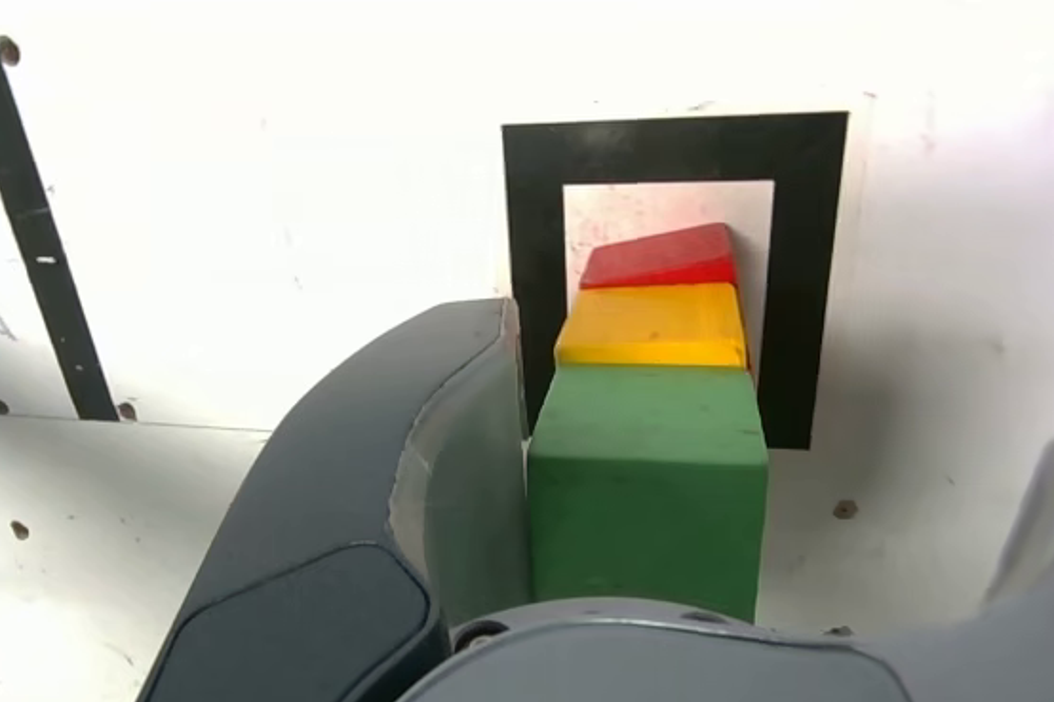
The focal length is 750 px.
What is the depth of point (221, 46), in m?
0.231
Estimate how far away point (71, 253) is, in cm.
27.5
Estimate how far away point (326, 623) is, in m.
0.067
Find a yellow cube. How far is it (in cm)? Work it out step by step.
Pixel: (632, 326)
Endpoints: (566, 325), (741, 325)
Span in pixels = 741 - 566 = 175 px
Real span ≈ 4.1 cm
Distance = focal length × real span / span in pixels = 750 × 4.1 / 175 = 17.6 cm
